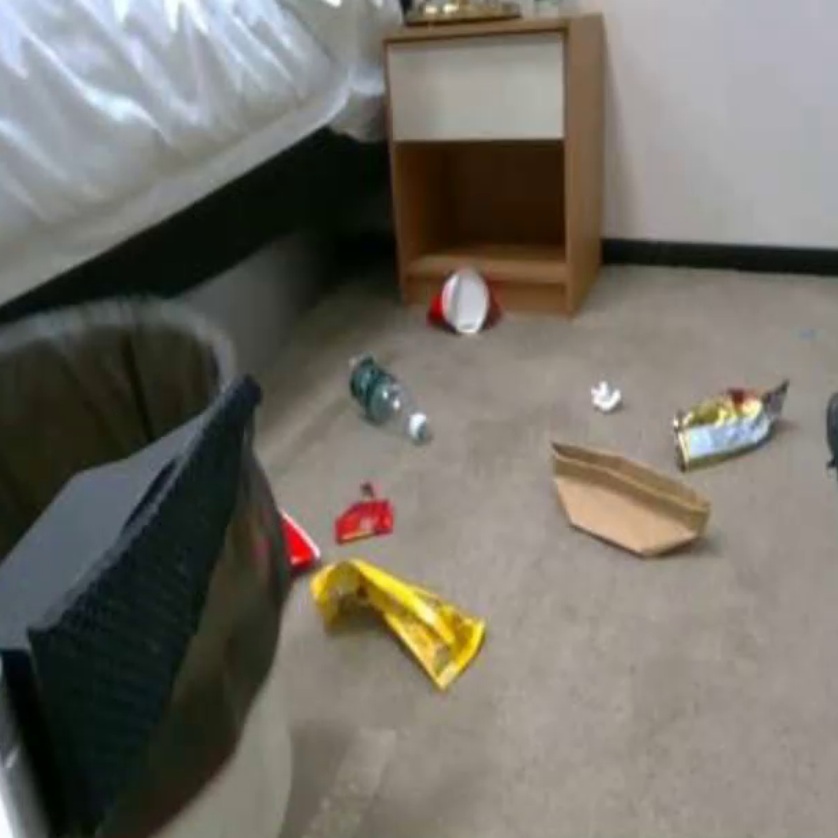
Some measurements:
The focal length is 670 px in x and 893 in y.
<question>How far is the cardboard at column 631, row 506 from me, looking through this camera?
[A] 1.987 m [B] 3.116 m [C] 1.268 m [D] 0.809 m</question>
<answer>[D] 0.809 m</answer>
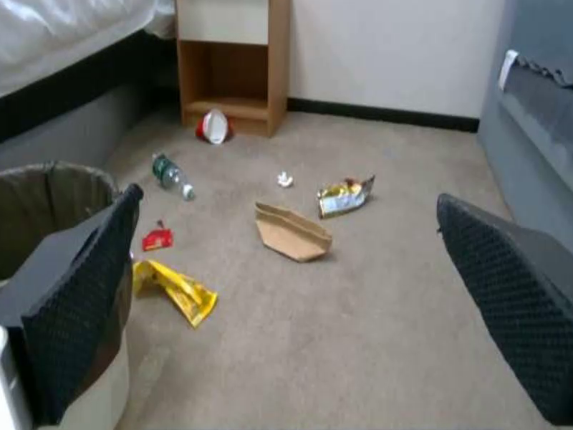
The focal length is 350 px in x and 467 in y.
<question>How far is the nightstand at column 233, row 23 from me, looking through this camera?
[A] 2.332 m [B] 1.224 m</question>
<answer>[B] 1.224 m</answer>
